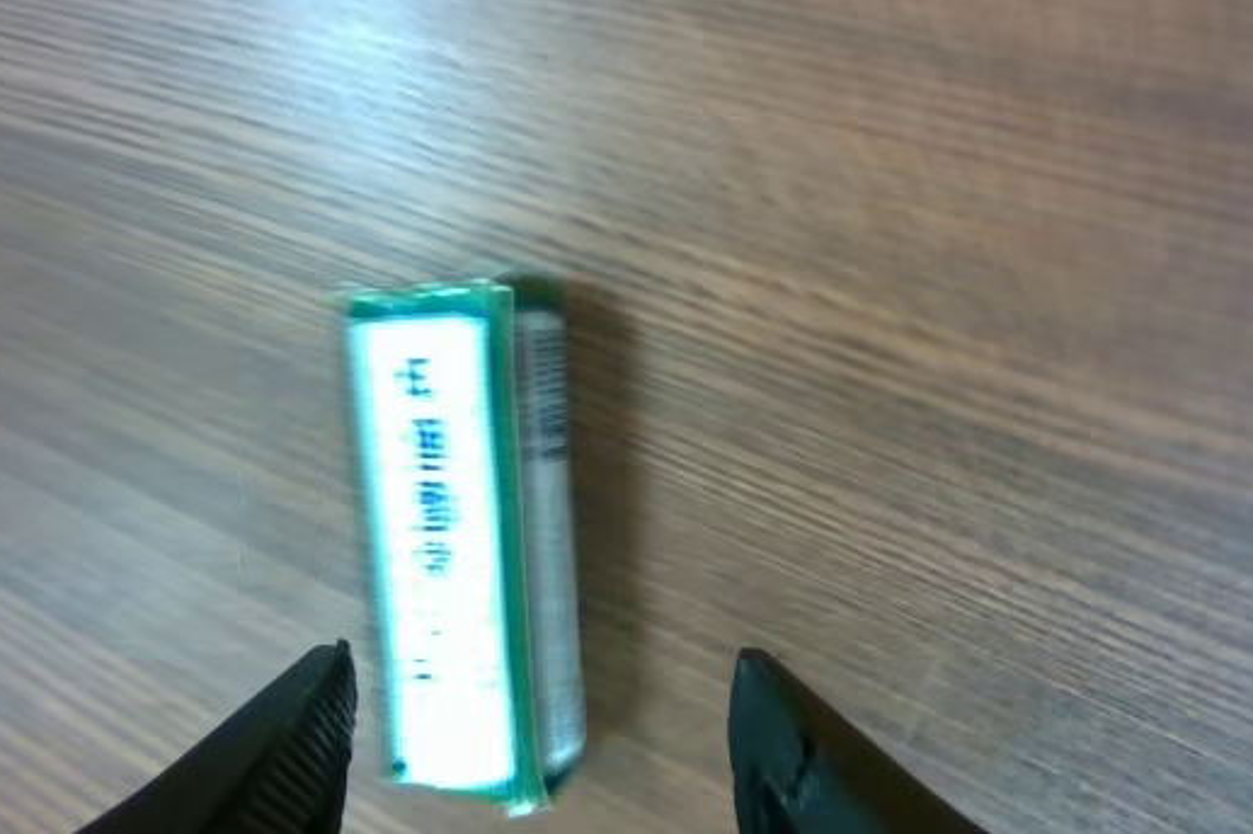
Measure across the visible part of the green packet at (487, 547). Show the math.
Real size ≈ 3.6 cm
Edges: (374, 554), (572, 542)
Size in pixels = √((572 - 374)² + (554 - 542)²) = 198 px
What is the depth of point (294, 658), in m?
0.19
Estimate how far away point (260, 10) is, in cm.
17.1
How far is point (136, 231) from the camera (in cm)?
18.8
